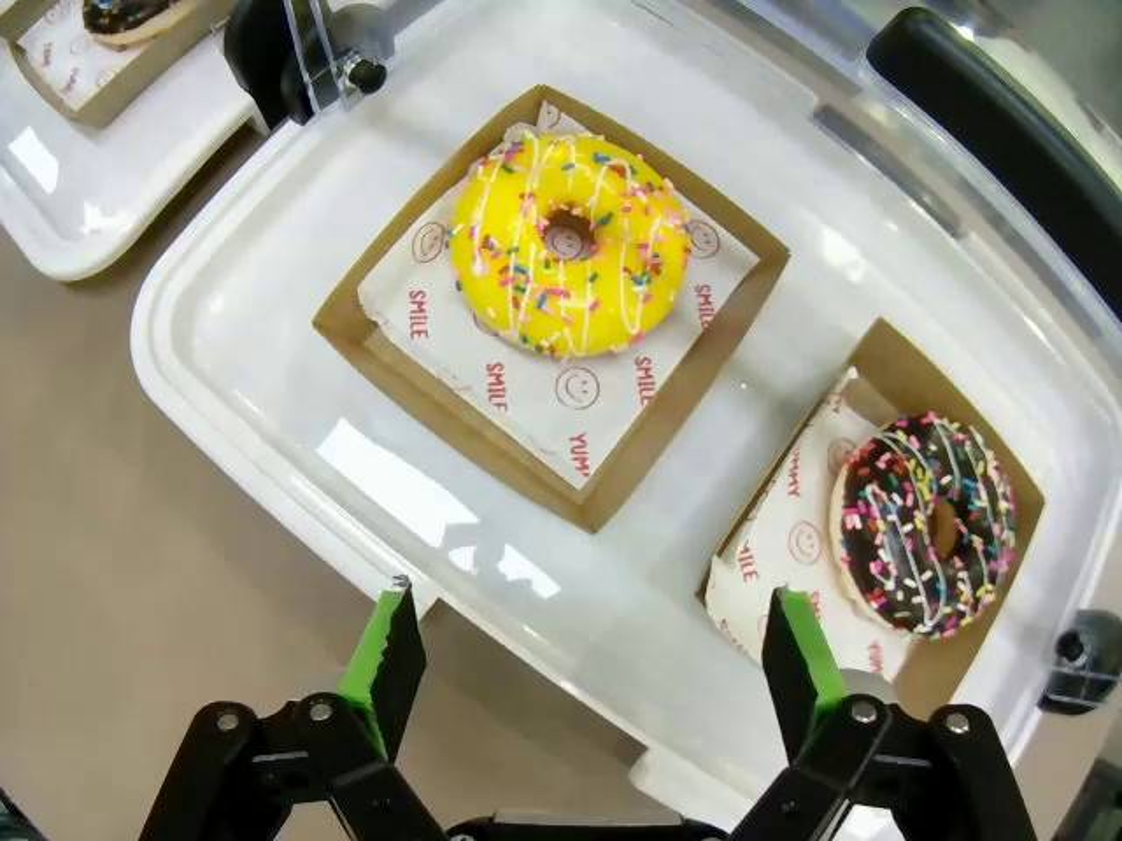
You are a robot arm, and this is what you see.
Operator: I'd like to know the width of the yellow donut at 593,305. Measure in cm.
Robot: 8.9 centimeters
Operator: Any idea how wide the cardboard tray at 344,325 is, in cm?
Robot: 13.5 centimeters
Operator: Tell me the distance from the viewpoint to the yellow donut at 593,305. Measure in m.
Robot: 0.227 meters
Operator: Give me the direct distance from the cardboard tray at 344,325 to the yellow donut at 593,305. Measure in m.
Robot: 0.094 meters
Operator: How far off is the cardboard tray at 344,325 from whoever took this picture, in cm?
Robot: 22.8 centimeters
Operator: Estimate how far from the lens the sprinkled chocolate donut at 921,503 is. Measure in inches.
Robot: 8.8 inches
